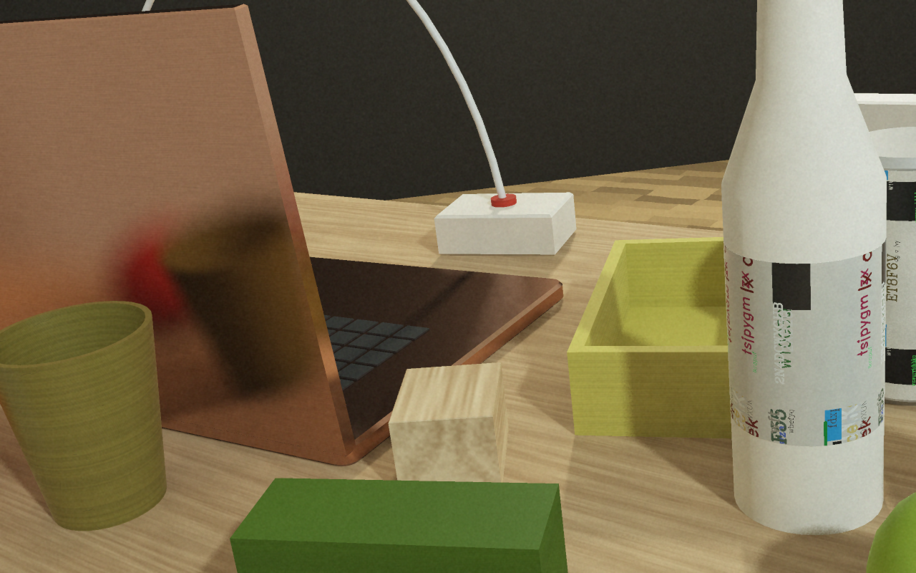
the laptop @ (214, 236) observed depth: 511 mm
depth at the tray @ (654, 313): 667 mm
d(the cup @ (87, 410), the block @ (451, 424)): 160 mm
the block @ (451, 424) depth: 492 mm
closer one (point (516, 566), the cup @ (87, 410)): point (516, 566)
